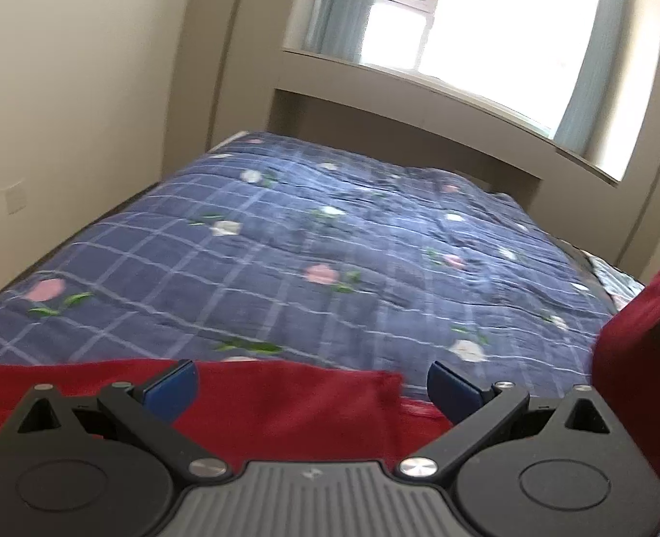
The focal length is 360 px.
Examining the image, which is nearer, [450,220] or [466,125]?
[450,220]

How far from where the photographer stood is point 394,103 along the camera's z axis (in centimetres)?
146.9

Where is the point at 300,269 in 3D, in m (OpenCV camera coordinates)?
(-0.041, 0.002, 0.499)

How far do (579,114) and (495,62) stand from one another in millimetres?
610

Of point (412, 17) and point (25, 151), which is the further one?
point (412, 17)

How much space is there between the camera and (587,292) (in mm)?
692

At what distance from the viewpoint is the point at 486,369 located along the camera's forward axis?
16.27 inches

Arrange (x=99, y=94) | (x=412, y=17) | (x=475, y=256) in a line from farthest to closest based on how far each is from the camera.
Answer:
(x=412, y=17)
(x=99, y=94)
(x=475, y=256)

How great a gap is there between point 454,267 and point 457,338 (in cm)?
21.4

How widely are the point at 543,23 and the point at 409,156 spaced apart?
137.2cm

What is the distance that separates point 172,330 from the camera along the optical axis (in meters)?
0.340

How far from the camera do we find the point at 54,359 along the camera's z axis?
0.824 feet

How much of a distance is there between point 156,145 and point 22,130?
33.66 inches

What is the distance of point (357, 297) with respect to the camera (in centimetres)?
48.1

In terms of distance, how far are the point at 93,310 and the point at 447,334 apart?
1.436ft

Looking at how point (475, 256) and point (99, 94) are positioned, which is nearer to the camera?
point (475, 256)

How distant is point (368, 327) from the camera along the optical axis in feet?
1.432

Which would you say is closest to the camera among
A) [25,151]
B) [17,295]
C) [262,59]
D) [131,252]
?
[17,295]

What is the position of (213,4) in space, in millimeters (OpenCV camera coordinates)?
(-530, -1252, 1292)

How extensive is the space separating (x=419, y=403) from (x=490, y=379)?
0.112 meters

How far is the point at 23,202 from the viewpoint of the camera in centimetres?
85.6

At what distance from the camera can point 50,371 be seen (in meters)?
0.227

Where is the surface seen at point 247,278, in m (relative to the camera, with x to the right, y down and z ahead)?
(-0.104, 0.013, 0.447)
